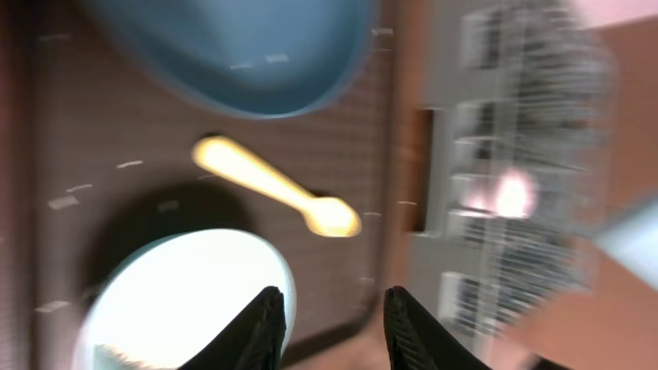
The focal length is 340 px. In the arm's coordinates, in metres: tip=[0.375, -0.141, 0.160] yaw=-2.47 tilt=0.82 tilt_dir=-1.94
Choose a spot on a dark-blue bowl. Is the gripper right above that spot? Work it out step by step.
Dark-blue bowl: at (263, 57)
Where the gripper would land: (156, 220)
Error right in the image ≈ 0.078 m
Error up in the image ≈ 0.118 m
Image right, in the arm's axes = (cos(yaw), sin(yaw)) = (cos(-2.47), sin(-2.47)) = (-0.783, -0.622)
Image up, in the arm's axes = (-sin(yaw), cos(yaw)) = (0.622, -0.783)
Move = error right × image right + error up × image up = 0.078 × (-0.783, -0.622) + 0.118 × (0.622, -0.783) = (0.012, -0.141) m
Goal = tip + move = (0.375, -0.141) + (0.012, -0.141) = (0.387, -0.282) m
Distance to move = √(0.012² + (-0.141)²) = 0.142 m
Lined up (within 0.02 m)? 0.142 ≥ 0.02, so no
